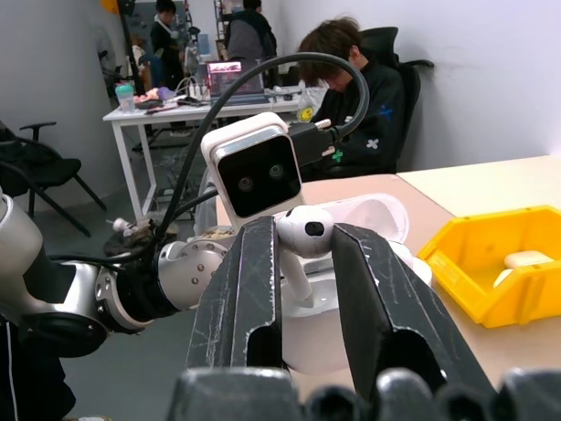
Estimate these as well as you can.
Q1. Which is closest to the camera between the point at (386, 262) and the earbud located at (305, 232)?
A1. The point at (386, 262)

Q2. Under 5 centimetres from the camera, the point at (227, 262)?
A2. No

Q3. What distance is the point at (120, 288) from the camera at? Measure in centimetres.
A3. 28.7 centimetres

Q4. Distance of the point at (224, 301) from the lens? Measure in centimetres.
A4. 6.3 centimetres

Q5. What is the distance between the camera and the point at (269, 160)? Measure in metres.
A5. 0.183 metres

